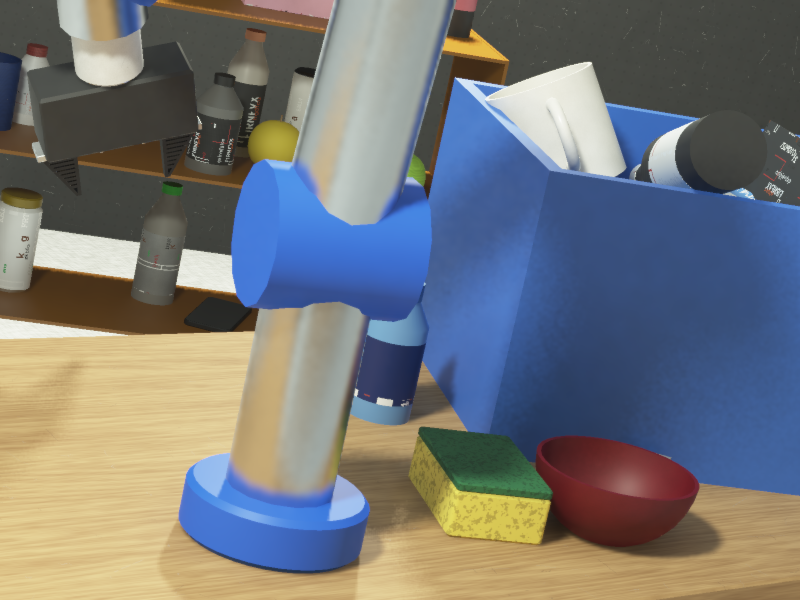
| depth order the bottle at column 706, row 154 vs the spot at column 310, row 469 - farther | The bottle at column 706, row 154 |
| range the bottle at column 706, row 154 to the bowl at column 617, row 475 | 0.8ft |
| larger camera distance the spot at column 120, row 543 or the bowl at column 617, row 475 | The bowl at column 617, row 475 |
| depth reading for the mug at column 565, row 118 | 6.0ft |
| the spot at column 415, row 328 z distance from camera | 5.8ft |
| depth at the spot at column 576, row 403 | 5.8ft |
| camera range to the spot at column 670, row 468 | 5.5ft |
